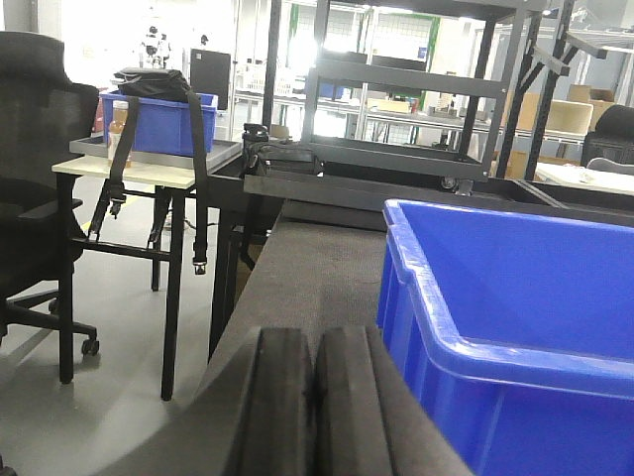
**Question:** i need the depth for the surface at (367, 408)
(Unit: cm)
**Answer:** I'd estimate 8.1 centimeters.

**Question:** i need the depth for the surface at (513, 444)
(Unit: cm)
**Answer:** I'd estimate 30.3 centimeters.

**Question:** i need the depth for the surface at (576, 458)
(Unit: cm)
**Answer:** I'd estimate 30.2 centimeters.

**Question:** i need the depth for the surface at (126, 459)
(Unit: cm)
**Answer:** I'd estimate 6.5 centimeters.

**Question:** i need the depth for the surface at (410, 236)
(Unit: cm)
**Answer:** I'd estimate 48.9 centimeters.

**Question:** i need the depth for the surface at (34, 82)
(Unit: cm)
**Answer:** I'd estimate 163.8 centimeters.

